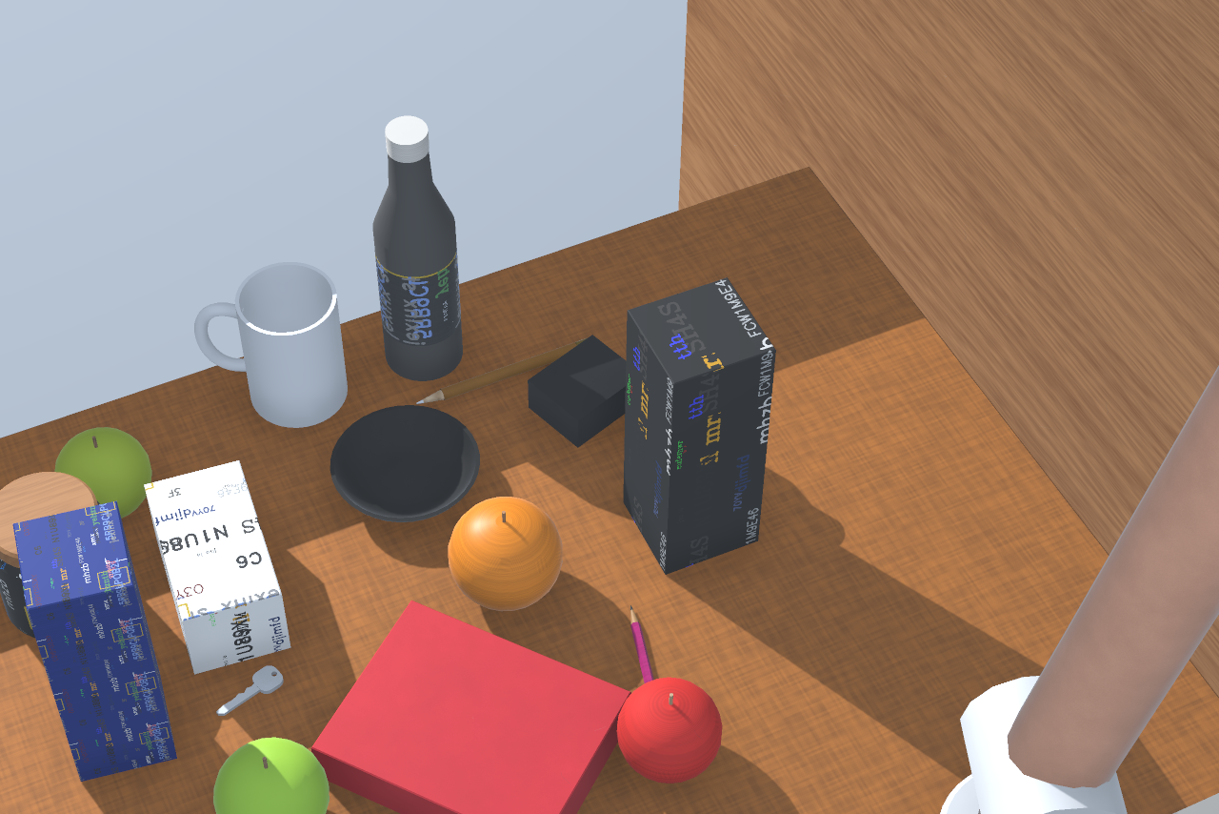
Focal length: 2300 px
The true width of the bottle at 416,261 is 0.06 metres.
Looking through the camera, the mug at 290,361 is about 1.67 metres away.
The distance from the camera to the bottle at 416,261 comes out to 1.66 metres.
